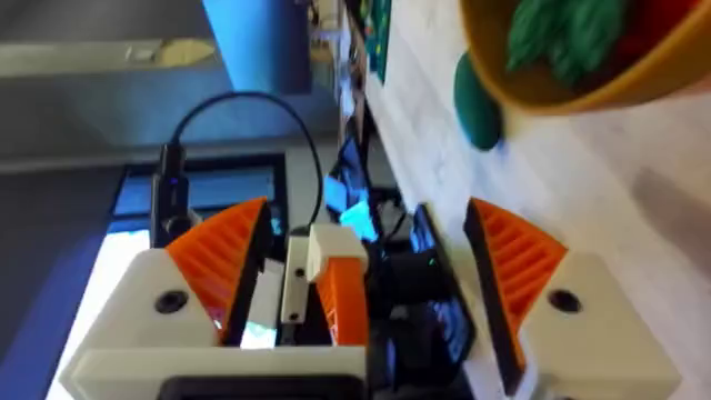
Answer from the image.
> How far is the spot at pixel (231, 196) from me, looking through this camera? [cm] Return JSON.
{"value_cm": 359.3}
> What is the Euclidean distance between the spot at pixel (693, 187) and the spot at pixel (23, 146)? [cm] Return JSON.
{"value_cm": 445.5}
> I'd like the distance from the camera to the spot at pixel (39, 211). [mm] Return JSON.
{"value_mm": 3302}
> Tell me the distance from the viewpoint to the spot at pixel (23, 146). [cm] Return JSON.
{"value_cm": 344.4}
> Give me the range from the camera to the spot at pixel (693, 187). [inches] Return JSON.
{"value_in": 7.3}
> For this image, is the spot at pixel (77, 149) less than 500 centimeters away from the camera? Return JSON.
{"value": true}
